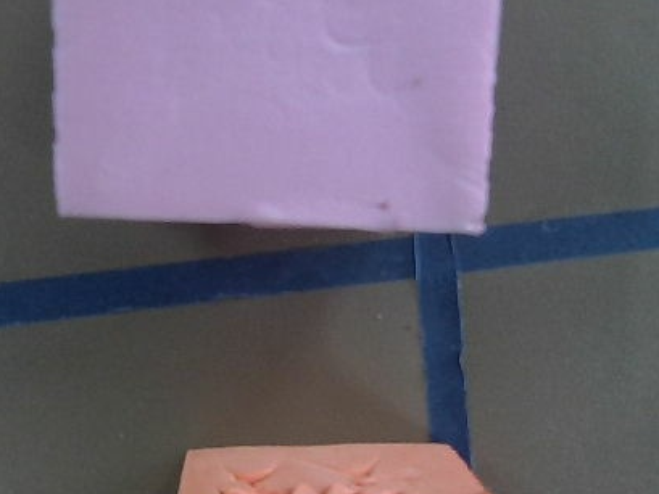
i need the depth for the point at (58, 464)
165 mm
Roughly how far is the point at (58, 464) from the point at (600, 41) in the actual scene?
155 mm
Would the point at (153, 282) be more than 130 mm from the camera in this shot? (Y/N)
Y
Say the depth of the point at (99, 361).
164 mm
How much farther into the scene does the point at (600, 41) lie than the point at (323, 49)?
67 mm
